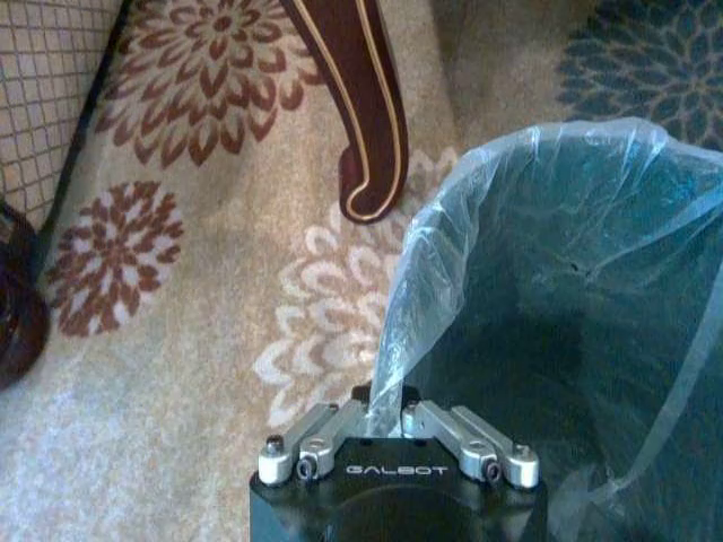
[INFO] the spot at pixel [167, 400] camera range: 52.0 centimetres
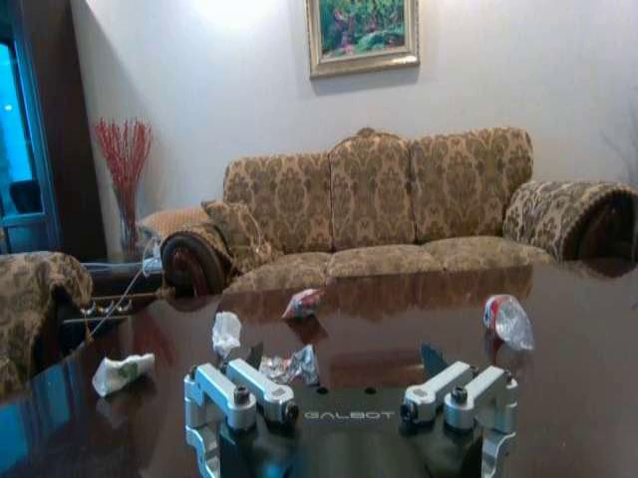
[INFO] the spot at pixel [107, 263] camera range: 205.4 centimetres
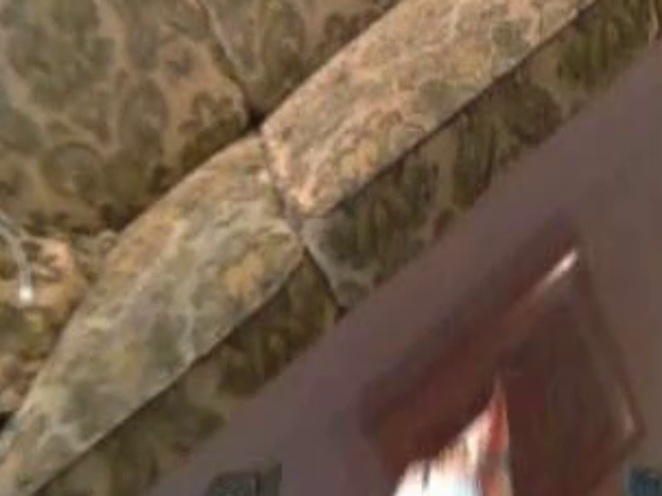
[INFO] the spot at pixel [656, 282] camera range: 37.1 centimetres
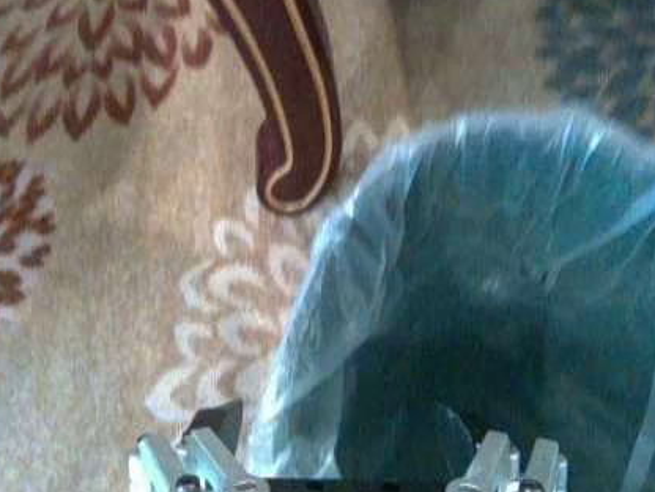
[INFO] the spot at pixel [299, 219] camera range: 56.3 centimetres
